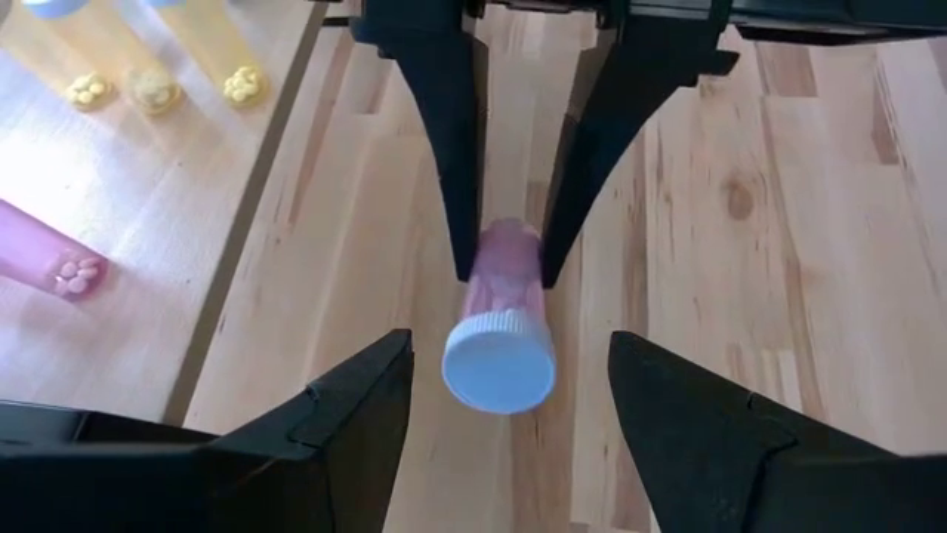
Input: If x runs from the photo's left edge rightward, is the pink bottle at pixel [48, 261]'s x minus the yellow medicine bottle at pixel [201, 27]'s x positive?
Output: no
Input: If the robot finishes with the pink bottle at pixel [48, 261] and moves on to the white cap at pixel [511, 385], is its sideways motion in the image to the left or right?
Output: right
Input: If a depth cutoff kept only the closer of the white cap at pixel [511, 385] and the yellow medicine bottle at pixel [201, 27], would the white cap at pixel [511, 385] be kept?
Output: yes
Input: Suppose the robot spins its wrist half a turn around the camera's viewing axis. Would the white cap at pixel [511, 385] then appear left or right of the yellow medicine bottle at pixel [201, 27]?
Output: left
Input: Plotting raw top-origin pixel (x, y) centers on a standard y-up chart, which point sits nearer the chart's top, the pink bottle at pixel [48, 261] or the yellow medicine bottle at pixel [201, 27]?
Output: the pink bottle
